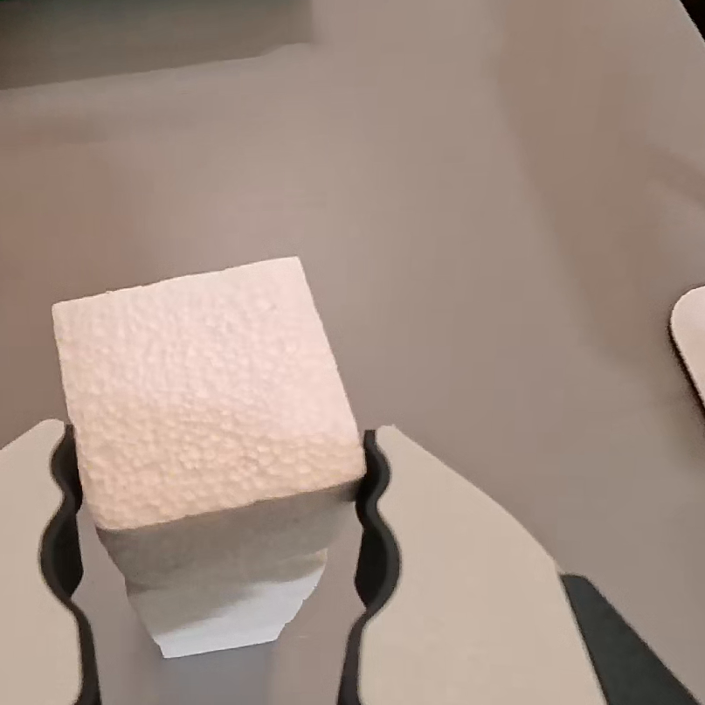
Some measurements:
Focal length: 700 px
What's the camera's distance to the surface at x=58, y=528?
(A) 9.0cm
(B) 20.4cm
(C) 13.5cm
A
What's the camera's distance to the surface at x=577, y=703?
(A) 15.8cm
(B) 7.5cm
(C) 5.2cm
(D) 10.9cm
B
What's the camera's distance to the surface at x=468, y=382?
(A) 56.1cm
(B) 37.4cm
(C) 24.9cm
B
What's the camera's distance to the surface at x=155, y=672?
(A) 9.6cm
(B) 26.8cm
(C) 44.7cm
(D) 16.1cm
B
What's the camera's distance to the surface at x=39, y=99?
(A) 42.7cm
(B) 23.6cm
A
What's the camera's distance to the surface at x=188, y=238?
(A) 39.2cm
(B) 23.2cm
A
